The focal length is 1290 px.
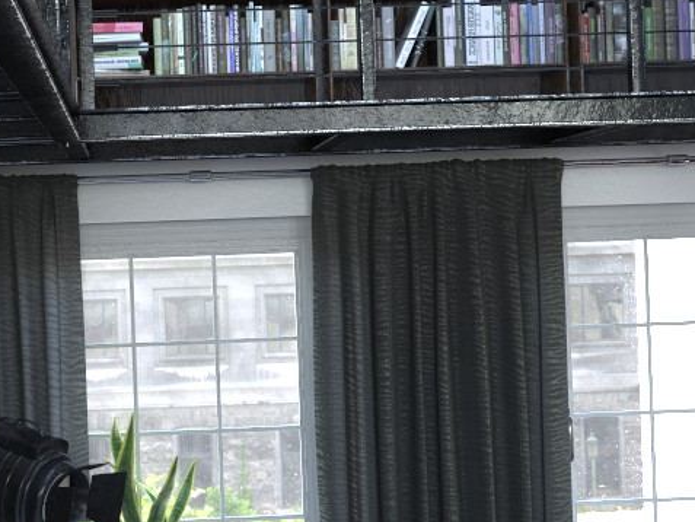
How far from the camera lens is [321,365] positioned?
15.8 feet

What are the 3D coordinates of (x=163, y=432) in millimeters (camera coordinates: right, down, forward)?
(-701, 655, 4899)

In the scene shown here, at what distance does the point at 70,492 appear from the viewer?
3777 millimetres

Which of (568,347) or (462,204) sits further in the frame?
(568,347)

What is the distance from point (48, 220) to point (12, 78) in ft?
7.49

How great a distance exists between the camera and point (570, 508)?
4965 millimetres

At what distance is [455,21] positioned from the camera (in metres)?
4.68

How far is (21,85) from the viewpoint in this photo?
250 centimetres

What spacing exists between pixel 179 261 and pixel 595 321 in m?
1.64

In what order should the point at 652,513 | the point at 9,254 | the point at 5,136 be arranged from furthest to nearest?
the point at 652,513
the point at 9,254
the point at 5,136

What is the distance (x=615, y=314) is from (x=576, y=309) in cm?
16

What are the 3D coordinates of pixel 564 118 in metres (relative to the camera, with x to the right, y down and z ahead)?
(0.66, -0.44, 4.05)

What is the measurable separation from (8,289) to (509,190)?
1.87m

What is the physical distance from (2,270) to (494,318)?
5.97ft

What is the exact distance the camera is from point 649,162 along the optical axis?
16.4 feet

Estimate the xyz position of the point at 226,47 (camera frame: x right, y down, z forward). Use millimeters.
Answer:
(-428, -757, 4555)

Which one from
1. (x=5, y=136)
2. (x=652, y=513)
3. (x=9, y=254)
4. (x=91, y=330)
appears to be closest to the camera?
(x=5, y=136)

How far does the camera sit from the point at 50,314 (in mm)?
4637

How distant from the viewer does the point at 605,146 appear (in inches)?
198

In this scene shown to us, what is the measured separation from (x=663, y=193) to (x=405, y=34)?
3.89 ft

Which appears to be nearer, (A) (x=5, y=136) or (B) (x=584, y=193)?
(A) (x=5, y=136)

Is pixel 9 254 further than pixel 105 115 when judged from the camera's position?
Yes

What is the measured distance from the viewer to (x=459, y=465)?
4.88 meters
